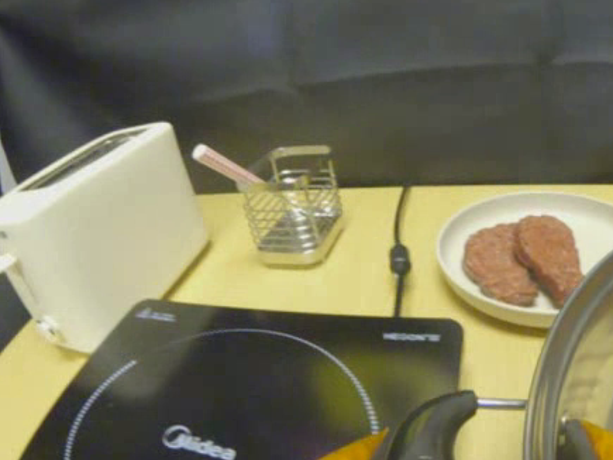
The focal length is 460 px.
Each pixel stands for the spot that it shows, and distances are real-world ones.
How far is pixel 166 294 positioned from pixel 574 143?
551 millimetres

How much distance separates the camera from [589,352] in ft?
0.488

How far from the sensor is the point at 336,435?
0.226 m

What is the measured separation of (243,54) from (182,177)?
21.3cm

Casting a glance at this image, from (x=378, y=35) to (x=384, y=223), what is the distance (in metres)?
0.270

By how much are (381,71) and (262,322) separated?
0.393 m

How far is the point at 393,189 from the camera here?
619mm

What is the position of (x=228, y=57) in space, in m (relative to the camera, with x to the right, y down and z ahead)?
(-0.127, -0.268, 0.595)

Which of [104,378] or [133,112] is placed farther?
[133,112]

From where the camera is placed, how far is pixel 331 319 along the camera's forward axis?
12.49 inches

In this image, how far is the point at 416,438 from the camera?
0.120 metres

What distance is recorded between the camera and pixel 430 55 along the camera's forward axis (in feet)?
1.680

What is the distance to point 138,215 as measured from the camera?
45.6 centimetres

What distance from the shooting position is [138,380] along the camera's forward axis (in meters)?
0.300

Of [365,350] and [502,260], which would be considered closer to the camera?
[365,350]

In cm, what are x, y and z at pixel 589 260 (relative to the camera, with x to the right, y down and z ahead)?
(26.5, 3.4, 36.4)

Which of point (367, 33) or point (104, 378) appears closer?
point (104, 378)

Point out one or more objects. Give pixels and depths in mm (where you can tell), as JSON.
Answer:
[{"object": "white toaster", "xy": [93, 229], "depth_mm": 398}, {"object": "black induction cooktop", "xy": [206, 412], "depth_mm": 261}, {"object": "wire basket", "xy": [293, 201]}]
